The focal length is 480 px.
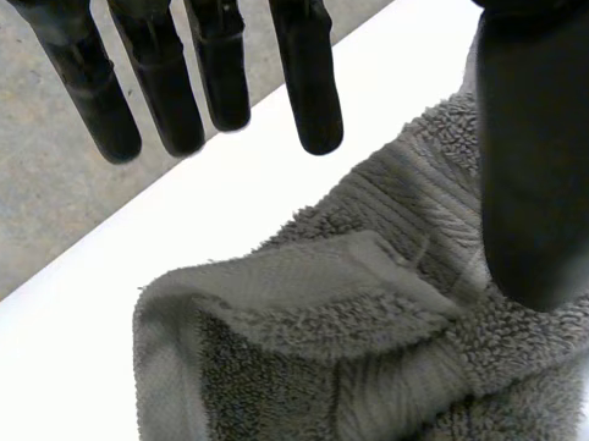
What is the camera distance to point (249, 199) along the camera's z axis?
41.0 cm

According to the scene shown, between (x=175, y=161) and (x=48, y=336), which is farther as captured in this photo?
(x=175, y=161)

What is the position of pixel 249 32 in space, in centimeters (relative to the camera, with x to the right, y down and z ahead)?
(-5.5, -23.3, 59.9)

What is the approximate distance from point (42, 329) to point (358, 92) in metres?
0.369

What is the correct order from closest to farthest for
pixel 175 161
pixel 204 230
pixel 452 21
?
pixel 204 230
pixel 452 21
pixel 175 161

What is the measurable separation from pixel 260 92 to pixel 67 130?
23.5 centimetres

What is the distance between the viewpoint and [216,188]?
1.545 feet

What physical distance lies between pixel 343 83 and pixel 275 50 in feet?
0.491

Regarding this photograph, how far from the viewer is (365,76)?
48.9 cm

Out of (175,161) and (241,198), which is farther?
(175,161)

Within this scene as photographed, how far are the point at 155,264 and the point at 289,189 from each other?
13.2 cm

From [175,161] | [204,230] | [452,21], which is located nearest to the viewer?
[204,230]

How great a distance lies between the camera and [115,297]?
403mm

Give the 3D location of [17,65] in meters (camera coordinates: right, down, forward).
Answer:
(-0.291, -0.163, 0.508)

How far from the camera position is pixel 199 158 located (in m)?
0.571

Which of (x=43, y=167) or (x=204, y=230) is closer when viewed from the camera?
(x=204, y=230)

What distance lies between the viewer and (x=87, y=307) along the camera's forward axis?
418mm

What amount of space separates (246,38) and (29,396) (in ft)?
1.493

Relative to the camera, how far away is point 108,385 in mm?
310

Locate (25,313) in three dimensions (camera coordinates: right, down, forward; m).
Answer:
(-0.276, 0.095, 0.488)

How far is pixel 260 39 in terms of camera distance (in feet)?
1.990

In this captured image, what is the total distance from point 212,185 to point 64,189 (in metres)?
0.199

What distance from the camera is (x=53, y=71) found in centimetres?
52.4
